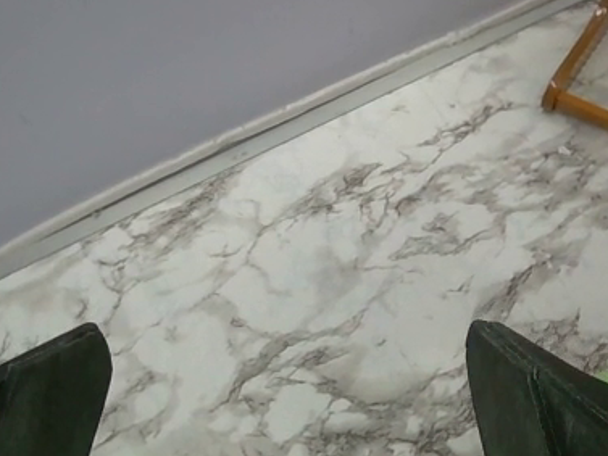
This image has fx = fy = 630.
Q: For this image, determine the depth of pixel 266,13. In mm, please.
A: roughly 567 mm
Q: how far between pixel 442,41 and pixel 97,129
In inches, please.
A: roughly 14.2 in
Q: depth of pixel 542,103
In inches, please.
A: roughly 23.3 in
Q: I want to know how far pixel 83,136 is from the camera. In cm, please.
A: roughly 59.0 cm
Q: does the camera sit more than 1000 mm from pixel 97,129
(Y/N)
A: N
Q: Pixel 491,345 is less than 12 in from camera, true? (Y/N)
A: Y
